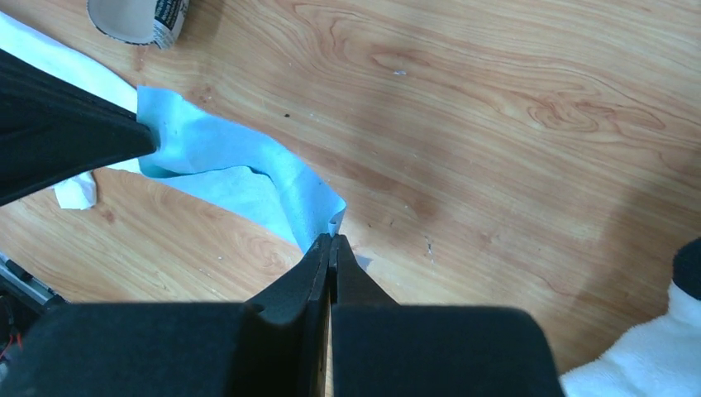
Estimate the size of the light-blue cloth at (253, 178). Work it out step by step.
Real size ≈ 9.1 cm
Endpoints: (149, 128), (341, 220)
Apparent size = √((341 - 149)² + (220 - 128)²) = 213 px
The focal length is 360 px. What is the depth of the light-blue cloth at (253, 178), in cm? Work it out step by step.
Depth = focal length · real size / apparent size = 360 · 9.1 / 213 = 15.4 cm
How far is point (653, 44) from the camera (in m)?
0.230
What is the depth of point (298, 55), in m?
0.304
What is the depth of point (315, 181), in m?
0.150
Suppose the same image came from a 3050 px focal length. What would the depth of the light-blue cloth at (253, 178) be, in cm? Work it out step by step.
Depth = focal length · real size / apparent size = 3050 · 9.1 / 213 = 130.3 cm
